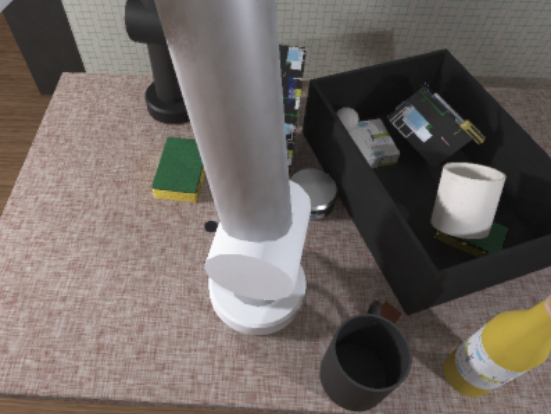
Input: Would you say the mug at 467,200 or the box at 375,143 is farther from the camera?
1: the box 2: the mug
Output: 1
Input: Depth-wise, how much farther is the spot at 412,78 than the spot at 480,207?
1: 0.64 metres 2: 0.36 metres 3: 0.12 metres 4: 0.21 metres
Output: 4
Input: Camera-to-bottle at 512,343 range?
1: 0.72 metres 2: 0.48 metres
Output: 2
